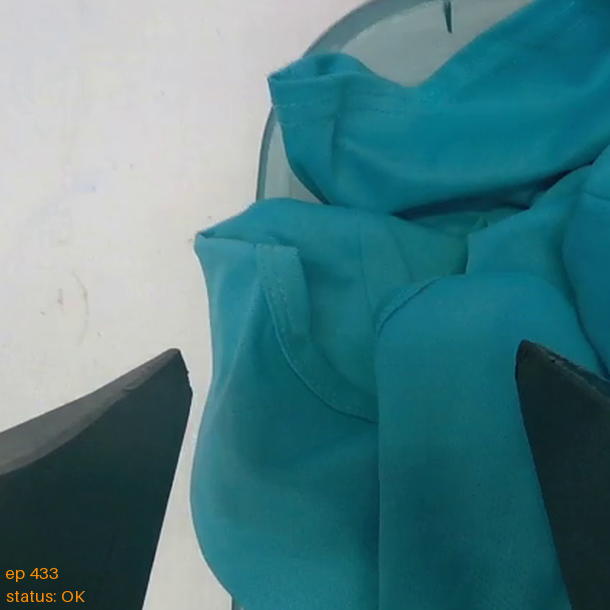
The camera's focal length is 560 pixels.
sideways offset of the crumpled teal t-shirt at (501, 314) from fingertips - 4.7 centimetres right
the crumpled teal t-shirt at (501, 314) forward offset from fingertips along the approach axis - 2.7 centimetres
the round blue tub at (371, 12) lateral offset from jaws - 0.7 centimetres right
